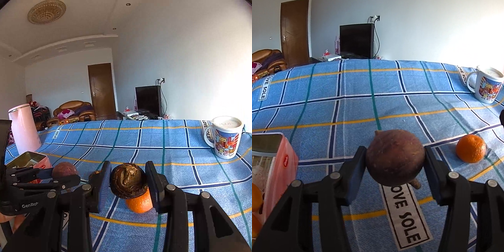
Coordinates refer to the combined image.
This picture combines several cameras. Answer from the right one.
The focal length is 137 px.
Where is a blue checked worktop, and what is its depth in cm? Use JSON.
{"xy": [353, 104], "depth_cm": 27.2}
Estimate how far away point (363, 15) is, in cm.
146.1
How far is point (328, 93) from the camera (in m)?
0.28
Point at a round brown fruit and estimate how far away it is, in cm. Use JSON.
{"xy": [395, 158], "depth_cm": 8.9}
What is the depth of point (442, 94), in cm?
34.7
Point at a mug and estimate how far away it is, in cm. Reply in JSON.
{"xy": [487, 87], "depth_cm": 31.8}
